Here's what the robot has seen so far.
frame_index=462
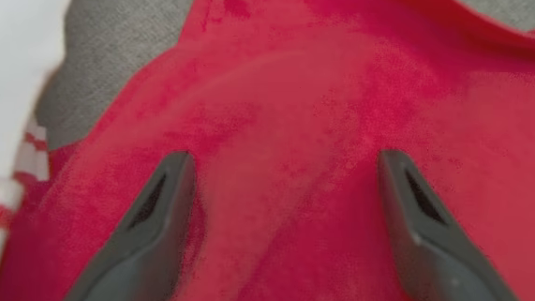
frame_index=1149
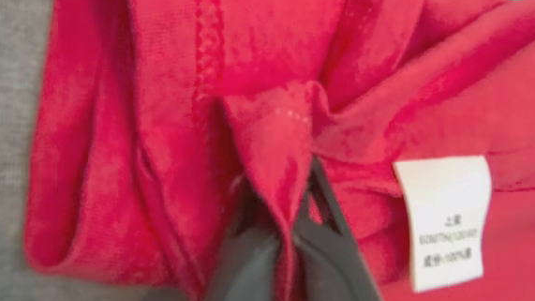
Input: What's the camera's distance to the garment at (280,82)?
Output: About 95mm.
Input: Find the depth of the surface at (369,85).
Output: About 104mm.
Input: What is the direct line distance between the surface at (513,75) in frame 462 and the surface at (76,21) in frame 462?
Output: About 131mm.
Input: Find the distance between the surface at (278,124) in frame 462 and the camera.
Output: About 114mm.
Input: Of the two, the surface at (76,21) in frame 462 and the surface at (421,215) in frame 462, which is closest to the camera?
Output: The surface at (421,215) in frame 462.
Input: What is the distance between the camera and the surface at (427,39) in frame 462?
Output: About 127mm.
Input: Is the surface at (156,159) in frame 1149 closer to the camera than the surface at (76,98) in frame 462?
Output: Yep.
